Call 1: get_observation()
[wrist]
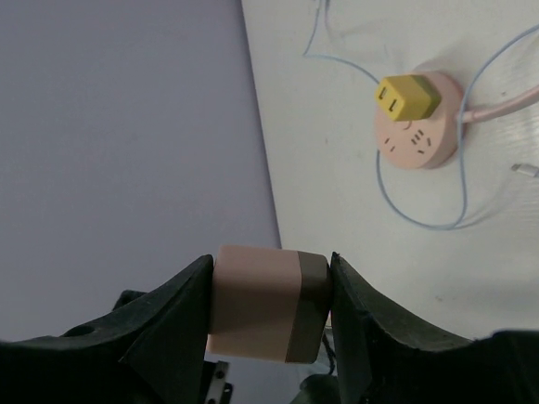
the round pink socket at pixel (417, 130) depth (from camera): 371 millimeters
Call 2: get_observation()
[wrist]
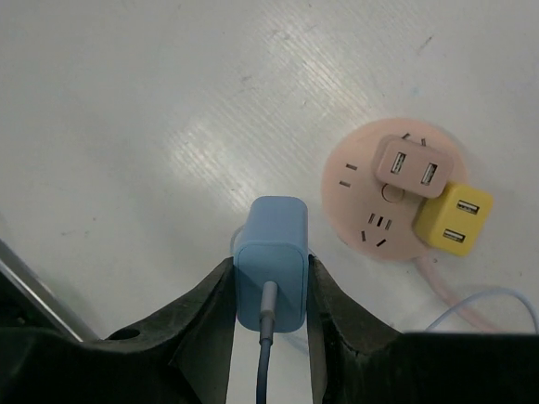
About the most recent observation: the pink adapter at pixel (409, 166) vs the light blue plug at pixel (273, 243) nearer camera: the light blue plug
